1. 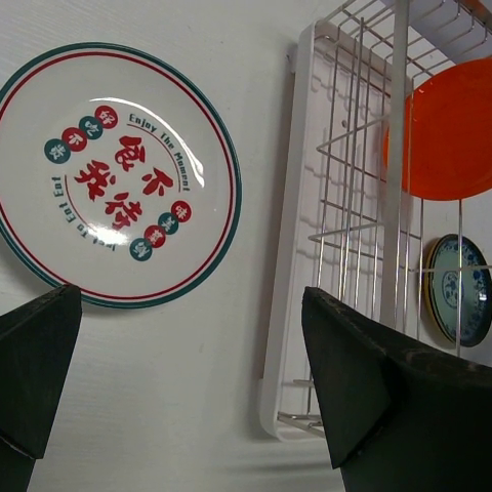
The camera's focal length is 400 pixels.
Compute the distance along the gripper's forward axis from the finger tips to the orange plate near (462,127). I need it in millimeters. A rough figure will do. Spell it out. two hundred seventy-three millimetres
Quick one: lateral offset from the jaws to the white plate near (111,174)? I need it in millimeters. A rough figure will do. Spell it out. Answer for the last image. sixty-seven millimetres to the left
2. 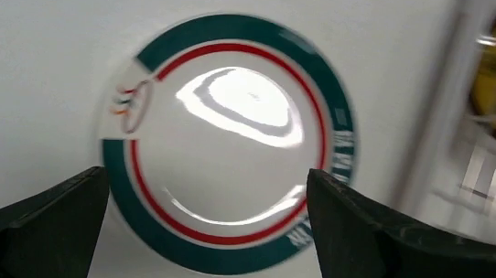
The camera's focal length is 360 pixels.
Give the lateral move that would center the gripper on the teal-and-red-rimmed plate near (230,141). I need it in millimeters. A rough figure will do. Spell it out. fourteen millimetres to the right
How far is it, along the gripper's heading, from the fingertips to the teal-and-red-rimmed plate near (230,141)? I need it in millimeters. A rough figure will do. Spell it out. one hundred three millimetres
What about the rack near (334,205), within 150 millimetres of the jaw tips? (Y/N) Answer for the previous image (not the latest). N
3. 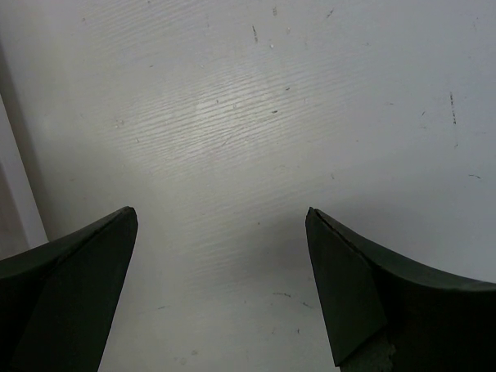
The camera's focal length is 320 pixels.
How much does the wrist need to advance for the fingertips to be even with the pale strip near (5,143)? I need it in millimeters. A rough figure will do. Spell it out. one hundred twenty millimetres
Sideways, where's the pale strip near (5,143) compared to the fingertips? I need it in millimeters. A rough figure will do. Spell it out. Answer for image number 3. one hundred ninety-seven millimetres to the left
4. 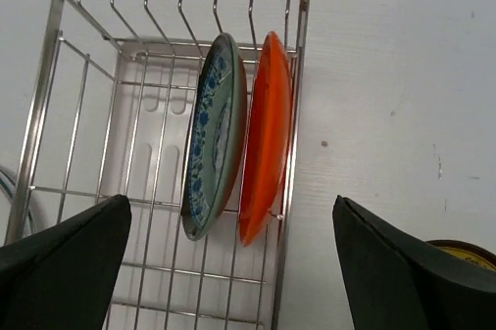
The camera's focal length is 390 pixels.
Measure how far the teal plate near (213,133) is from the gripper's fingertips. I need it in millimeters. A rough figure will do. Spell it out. one hundred eighty millimetres
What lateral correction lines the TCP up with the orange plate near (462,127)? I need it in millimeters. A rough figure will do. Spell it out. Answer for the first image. two hundred sixty-seven millimetres to the right
